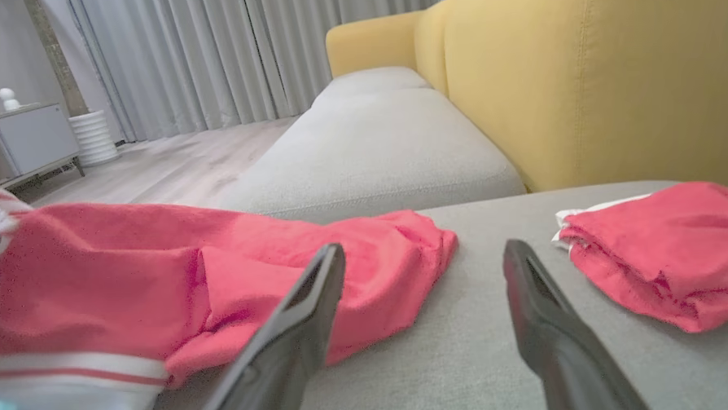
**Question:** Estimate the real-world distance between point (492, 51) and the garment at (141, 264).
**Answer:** 86.1 centimetres

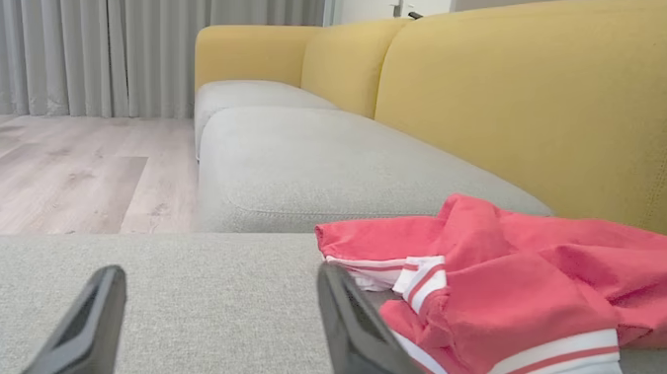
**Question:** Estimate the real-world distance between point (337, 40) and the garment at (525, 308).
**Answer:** 216.2 centimetres

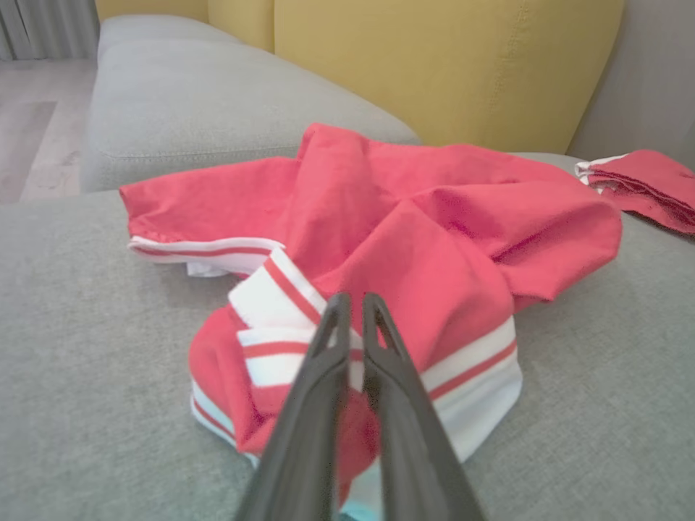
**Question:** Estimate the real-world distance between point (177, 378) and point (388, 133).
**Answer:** 59.3 centimetres

